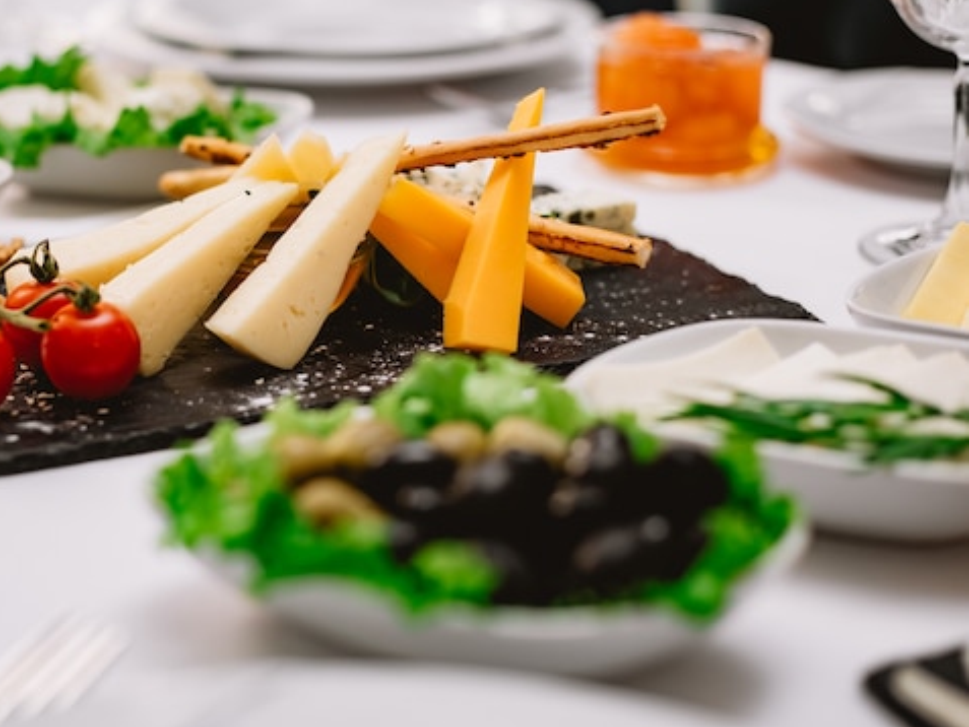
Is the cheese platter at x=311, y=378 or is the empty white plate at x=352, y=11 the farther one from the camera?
I'd go with the empty white plate.
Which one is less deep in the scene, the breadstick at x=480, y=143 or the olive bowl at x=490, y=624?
The olive bowl is closest.
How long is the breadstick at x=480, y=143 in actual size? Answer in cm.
It measures roughly 17.2 centimeters.
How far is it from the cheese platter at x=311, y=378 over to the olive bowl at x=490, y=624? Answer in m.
Somewhere around 0.246 meters.
